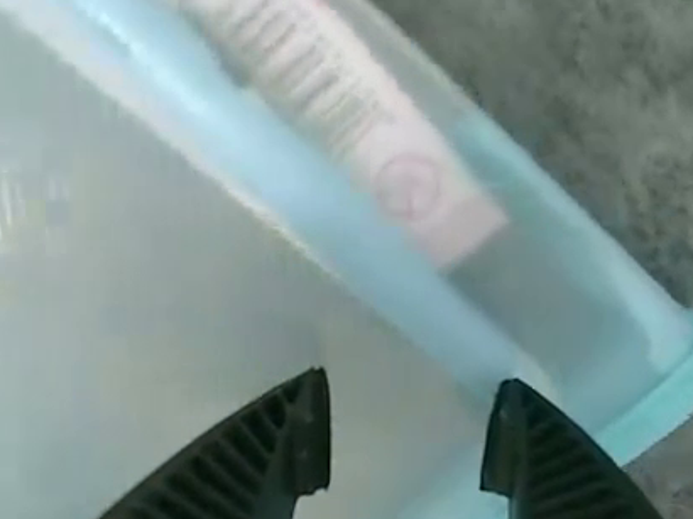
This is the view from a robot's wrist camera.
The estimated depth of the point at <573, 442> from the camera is 10.9 cm.
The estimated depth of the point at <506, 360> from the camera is 12.9 cm.
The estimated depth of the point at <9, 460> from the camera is 14.1 cm.
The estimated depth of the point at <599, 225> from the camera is 12.4 cm.
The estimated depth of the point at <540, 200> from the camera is 12.2 cm.
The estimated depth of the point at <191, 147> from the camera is 12.5 cm.
